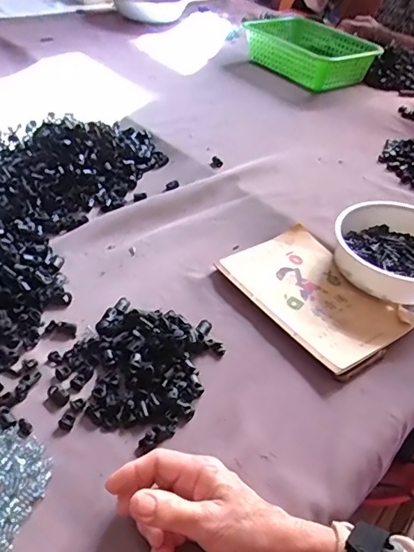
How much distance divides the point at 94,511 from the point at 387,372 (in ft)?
1.03

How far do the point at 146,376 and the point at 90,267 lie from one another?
19.5cm

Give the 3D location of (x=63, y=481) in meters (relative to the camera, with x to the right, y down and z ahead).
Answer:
(-0.115, 0.166, 0.380)

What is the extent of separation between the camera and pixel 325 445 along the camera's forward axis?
41.7 cm

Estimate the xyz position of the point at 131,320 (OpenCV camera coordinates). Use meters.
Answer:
(-0.079, 0.047, 0.501)

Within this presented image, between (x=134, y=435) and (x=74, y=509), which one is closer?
(x=74, y=509)

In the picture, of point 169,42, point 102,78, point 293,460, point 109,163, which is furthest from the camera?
point 169,42

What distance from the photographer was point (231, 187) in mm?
723

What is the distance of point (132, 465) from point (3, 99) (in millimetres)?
829

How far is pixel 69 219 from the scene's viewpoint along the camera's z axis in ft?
2.15

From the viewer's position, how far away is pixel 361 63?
1.08 metres

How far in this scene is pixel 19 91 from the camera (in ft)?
3.16

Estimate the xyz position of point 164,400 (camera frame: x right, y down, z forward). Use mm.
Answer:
(-39, 116, 436)

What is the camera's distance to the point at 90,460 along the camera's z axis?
1.300 feet

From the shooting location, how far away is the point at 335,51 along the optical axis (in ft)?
3.95

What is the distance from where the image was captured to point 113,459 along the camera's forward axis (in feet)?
1.30

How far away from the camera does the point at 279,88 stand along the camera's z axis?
1076 millimetres

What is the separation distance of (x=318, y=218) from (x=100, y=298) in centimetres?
33.5

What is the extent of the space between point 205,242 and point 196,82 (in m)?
0.51

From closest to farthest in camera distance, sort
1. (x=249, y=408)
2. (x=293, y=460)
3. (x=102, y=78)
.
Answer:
(x=293, y=460), (x=249, y=408), (x=102, y=78)

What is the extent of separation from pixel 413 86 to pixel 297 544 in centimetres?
116.0

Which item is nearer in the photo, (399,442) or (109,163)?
(399,442)

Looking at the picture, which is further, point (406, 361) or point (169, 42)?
point (169, 42)
